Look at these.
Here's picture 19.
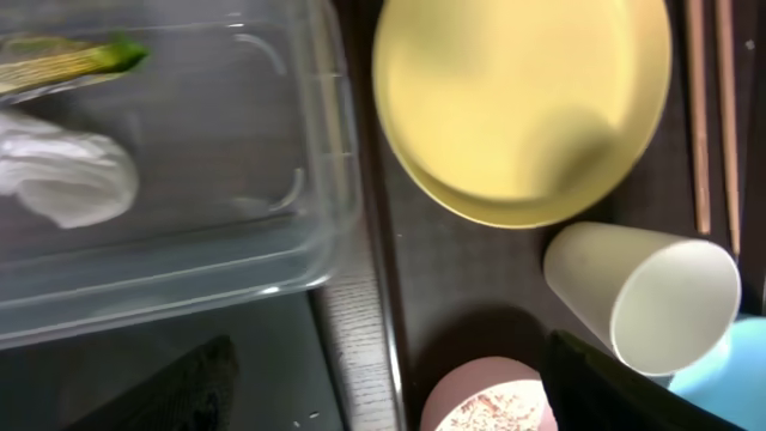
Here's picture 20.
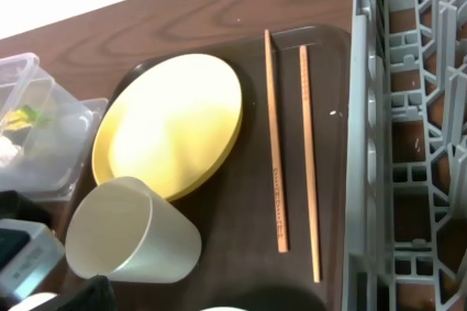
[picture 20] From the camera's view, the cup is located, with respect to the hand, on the left.
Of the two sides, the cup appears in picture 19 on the right.
